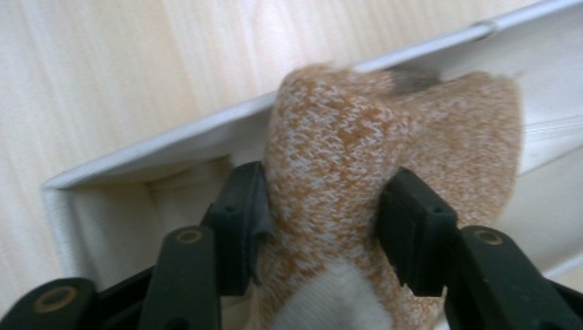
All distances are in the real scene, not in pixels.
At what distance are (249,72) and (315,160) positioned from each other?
5.58 inches

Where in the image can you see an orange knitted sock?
(358,165)

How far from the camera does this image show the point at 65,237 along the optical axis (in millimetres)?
95

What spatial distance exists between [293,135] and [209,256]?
0.040m

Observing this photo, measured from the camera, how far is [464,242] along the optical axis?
0.065 m

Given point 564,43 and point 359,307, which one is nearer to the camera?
point 359,307

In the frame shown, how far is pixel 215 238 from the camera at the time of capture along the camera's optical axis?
67 millimetres

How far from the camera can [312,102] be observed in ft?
0.269

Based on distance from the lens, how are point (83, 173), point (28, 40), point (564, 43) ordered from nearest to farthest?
point (83, 173), point (28, 40), point (564, 43)

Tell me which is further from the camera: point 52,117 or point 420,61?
point 52,117

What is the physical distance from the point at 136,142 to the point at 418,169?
0.564 feet

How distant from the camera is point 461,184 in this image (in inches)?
5.33

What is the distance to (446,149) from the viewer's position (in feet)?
0.414

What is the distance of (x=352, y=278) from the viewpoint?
0.287 ft

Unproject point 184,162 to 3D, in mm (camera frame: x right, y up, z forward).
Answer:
(-57, 1, 161)

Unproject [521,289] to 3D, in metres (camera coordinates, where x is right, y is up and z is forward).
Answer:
(0.041, -0.022, 0.052)

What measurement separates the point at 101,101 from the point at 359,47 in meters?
0.180

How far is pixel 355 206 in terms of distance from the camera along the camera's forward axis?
8.6 centimetres
